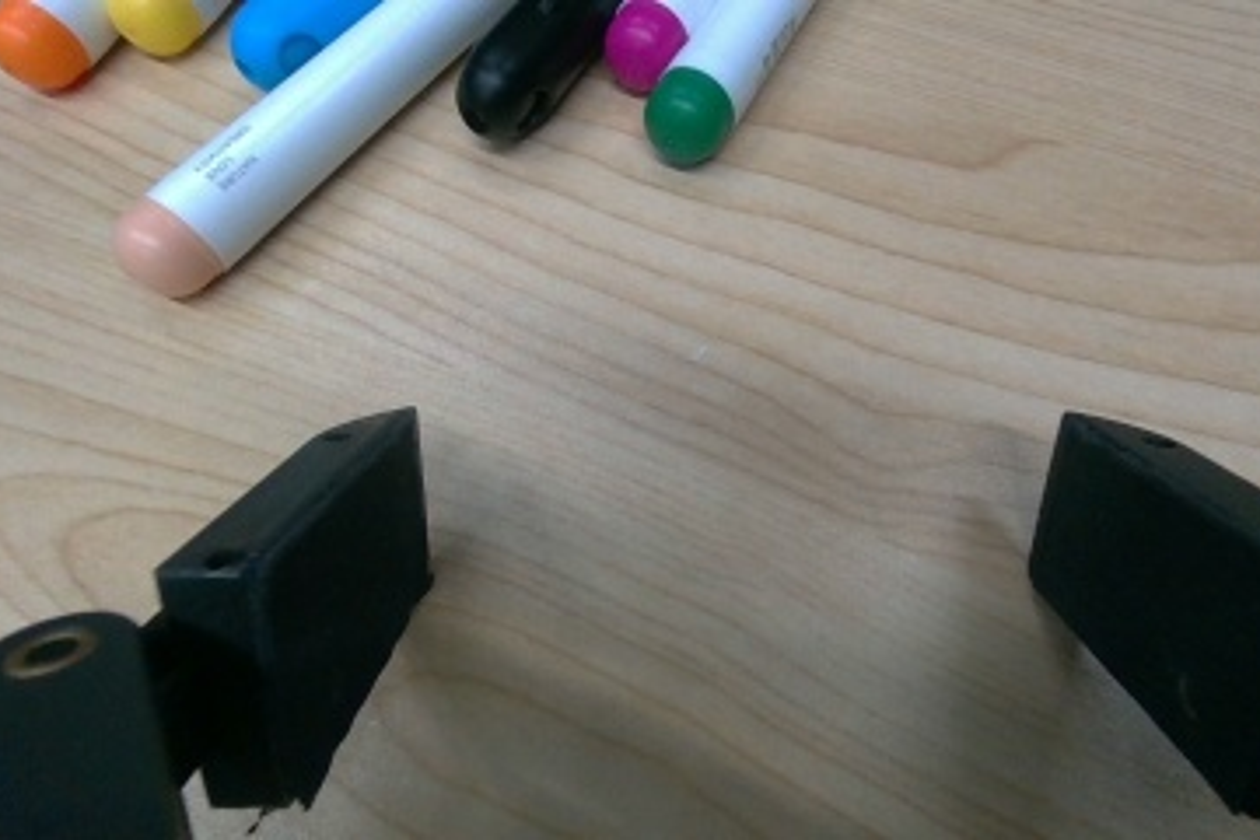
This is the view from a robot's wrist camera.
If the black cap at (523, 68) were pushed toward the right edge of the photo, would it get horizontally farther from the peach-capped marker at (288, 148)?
Yes.

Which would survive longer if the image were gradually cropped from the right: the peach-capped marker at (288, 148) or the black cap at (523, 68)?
The peach-capped marker.

